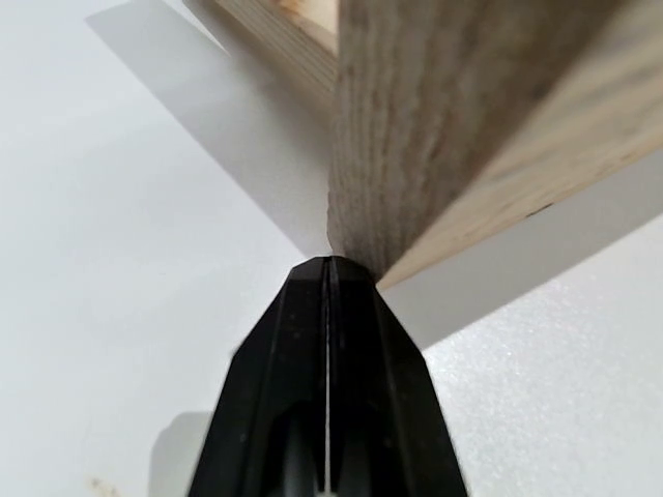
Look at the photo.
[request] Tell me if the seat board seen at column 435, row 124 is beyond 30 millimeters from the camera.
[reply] Yep
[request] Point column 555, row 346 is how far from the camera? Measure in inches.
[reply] Maybe 4.1 inches.
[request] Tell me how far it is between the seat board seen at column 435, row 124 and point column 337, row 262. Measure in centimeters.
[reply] Roughly 4.4 centimeters in a straight line.
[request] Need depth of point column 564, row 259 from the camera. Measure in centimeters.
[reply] 11.6 centimeters, roughly.
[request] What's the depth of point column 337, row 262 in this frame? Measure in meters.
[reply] 0.084 meters, roughly.
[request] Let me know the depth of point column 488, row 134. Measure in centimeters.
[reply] Roughly 4.3 centimeters.
